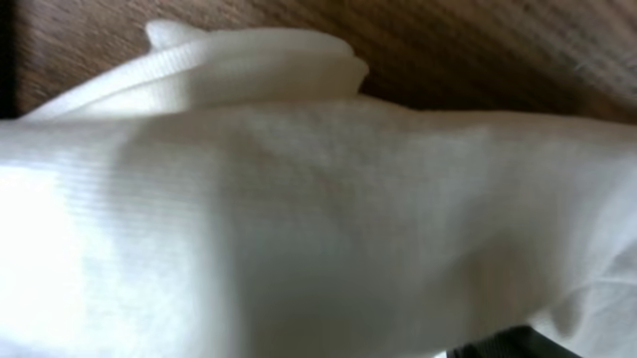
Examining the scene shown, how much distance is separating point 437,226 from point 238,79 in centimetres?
5.2

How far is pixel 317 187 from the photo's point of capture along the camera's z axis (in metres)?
0.063

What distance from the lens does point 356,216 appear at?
0.065 m

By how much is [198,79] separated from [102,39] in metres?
0.019

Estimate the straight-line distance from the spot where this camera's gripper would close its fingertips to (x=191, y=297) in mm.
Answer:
41

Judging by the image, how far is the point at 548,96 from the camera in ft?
0.229

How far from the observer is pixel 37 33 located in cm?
6.1

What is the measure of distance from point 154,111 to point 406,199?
0.177ft

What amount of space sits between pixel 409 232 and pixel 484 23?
44 millimetres

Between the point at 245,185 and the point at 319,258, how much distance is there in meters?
0.021

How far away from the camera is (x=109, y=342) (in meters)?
0.064

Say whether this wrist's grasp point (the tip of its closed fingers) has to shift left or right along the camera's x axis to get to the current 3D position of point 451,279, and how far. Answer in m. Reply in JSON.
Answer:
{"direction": "right", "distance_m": 0.031}

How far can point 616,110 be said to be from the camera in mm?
72

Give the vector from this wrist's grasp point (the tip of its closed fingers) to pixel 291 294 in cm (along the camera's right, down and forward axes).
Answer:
(-0.5, -1.0, -2.9)

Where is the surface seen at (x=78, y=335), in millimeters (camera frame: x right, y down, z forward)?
(-49, 32, 65)

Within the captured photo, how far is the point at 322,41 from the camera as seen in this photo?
2.50 inches

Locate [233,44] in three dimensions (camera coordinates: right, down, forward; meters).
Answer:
(-0.017, -0.026, 0.062)

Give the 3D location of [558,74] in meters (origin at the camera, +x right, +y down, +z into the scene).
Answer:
(0.050, -0.022, 0.067)

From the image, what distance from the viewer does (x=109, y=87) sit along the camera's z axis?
64 millimetres

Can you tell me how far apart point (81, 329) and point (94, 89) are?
4.9 cm

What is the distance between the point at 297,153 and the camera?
63 mm
